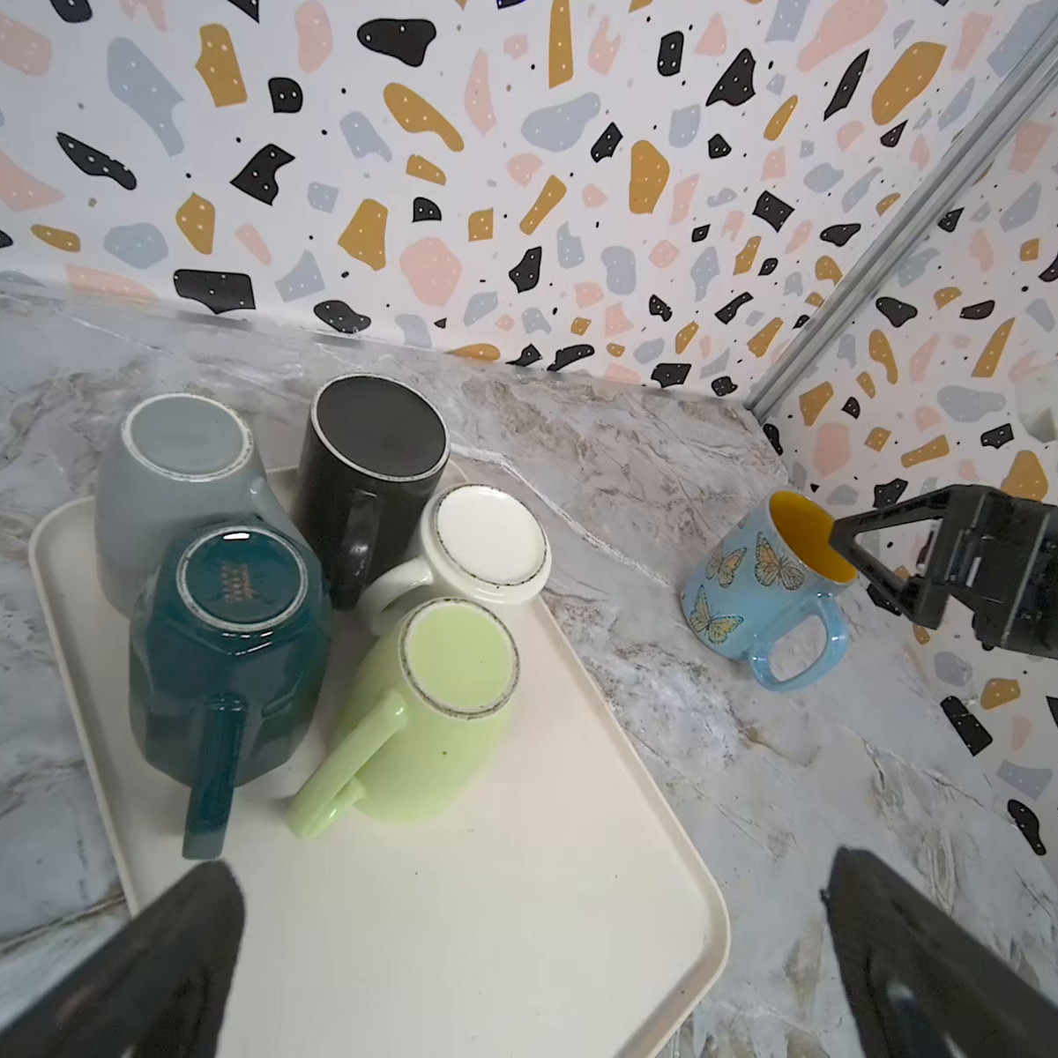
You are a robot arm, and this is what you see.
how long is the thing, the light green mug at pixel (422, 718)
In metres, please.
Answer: 0.116
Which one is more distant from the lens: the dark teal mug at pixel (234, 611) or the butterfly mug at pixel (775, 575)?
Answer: butterfly mug
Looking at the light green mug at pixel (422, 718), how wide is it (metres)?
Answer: 0.069
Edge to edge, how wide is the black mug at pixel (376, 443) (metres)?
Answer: 0.069
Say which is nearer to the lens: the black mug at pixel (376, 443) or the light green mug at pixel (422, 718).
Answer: light green mug
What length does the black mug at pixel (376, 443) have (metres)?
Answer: 0.128
